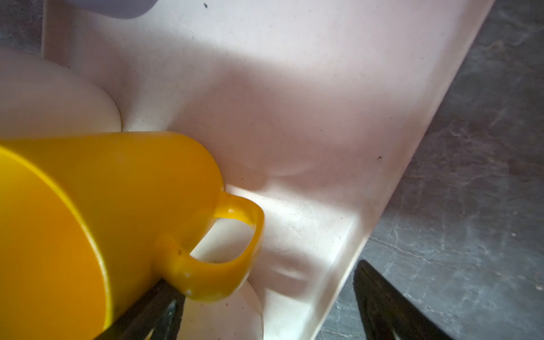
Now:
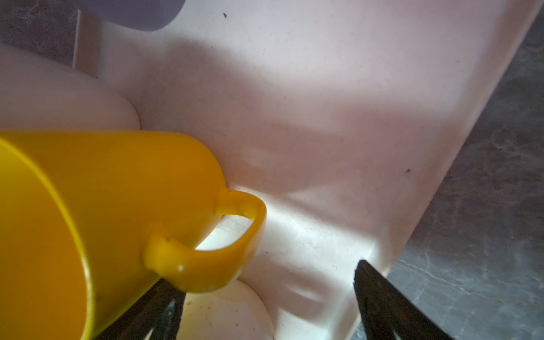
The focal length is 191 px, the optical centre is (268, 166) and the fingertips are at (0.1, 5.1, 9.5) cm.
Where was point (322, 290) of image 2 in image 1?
[306, 269]
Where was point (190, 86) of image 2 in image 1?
[172, 77]
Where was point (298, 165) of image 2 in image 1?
[281, 155]
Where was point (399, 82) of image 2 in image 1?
[372, 75]
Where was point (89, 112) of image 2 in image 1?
[66, 104]
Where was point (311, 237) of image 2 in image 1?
[294, 222]
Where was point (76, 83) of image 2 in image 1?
[50, 74]
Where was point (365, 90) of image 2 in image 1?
[341, 83]
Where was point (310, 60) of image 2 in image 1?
[290, 53]
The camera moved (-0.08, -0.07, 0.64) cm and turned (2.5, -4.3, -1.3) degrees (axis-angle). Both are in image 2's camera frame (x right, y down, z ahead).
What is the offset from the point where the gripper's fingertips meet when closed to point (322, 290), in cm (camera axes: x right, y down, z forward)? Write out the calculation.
Match in image 1: (306, 269)
Lens distortion: small
Without the rotation = (306, 269) rotated by (-2.5, 4.3, 1.3) degrees = (320, 283)
Disparity in y = 283 - 290 = -7 px, too small to triangulate
Depth: about 14.1 cm
Right of the camera: about 4.0 cm
Down from the camera: about 8.5 cm
From the fingertips = (right, down, depth) - fingertips = (4.0, 8.5, 14.1) - (0.1, 5.1, 9.5) = (3.9, 3.4, 4.6) cm
Between the fingers? no
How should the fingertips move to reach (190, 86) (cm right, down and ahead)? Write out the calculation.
Match in image 1: (172, 77)
Lens distortion: small
Without the rotation = (172, 77) rotated by (-2.5, 4.3, 1.3) degrees = (193, 88)
Disparity in x = 193 - 190 = 3 px, too small to triangulate
Depth: about 14.4 cm
Right of the camera: about -5.9 cm
Down from the camera: about -5.6 cm
From the fingertips = (right, down, depth) - fingertips = (-5.9, -5.6, 14.4) - (0.1, 5.1, 9.5) = (-6.0, -10.7, 4.9) cm
Between the fingers? no
